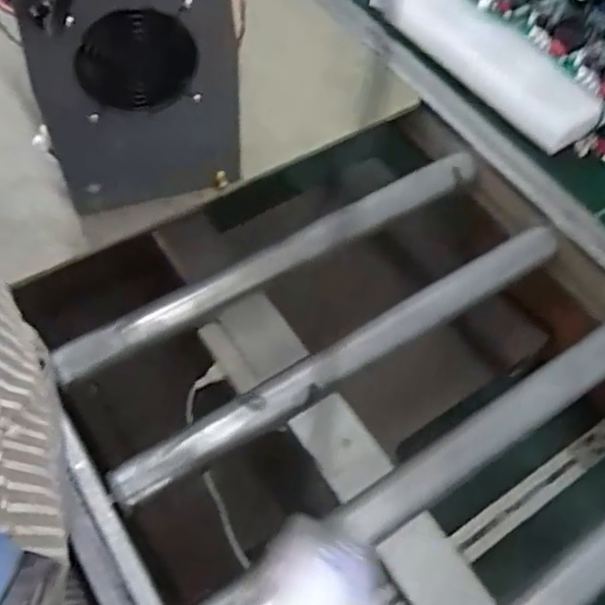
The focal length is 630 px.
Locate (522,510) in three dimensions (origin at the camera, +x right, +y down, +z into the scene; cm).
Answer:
(30.1, 28.4, 86.4)

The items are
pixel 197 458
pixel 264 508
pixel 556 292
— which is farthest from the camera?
pixel 556 292

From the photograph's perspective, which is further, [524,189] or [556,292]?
[556,292]

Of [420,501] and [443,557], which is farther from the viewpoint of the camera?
[443,557]

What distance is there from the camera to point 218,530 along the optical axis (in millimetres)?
897

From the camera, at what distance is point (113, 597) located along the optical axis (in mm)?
531

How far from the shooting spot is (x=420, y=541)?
32.21 inches

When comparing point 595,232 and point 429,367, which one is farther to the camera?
point 429,367

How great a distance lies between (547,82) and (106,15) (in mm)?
568

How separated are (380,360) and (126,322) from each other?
864 mm

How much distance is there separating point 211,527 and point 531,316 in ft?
2.794

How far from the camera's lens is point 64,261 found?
72.2 cm

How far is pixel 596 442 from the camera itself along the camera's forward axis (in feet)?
2.974

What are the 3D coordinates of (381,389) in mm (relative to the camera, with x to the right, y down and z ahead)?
(180, 198, 1440)

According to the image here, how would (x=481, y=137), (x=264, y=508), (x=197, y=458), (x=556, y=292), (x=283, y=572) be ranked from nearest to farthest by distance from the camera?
1. (x=283, y=572)
2. (x=197, y=458)
3. (x=481, y=137)
4. (x=264, y=508)
5. (x=556, y=292)

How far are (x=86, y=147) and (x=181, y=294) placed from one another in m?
0.186

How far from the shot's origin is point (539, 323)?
138.0 cm

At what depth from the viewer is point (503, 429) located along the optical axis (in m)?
0.662

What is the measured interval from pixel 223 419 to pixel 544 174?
1.722 ft

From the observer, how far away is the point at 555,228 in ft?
2.630

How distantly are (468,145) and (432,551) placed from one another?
21.33 inches

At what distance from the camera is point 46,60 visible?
570 mm

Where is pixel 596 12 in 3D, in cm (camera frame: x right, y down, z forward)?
(42.9, -42.3, 92.7)
